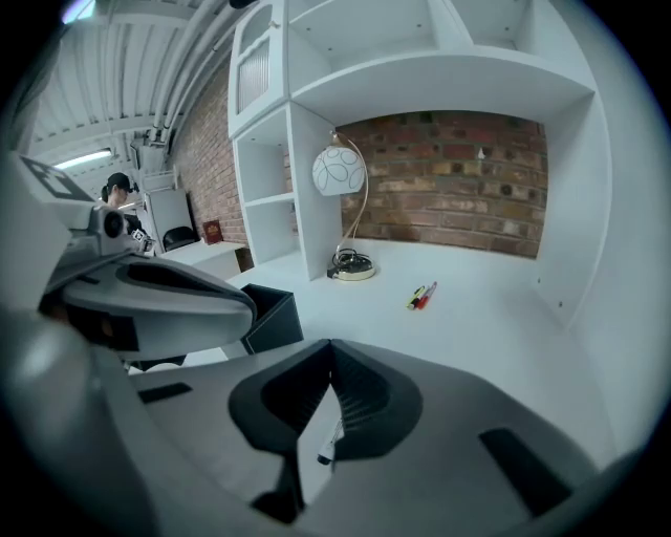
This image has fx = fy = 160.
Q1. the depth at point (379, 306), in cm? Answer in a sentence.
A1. In this image, the depth of point (379, 306) is roughly 33.8 cm.

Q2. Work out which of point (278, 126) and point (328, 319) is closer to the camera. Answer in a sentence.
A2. Of point (278, 126) and point (328, 319), the lower depth value goes to point (328, 319).

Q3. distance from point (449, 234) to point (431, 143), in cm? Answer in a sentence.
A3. The direct distance between point (449, 234) and point (431, 143) works out to 31.6 cm.

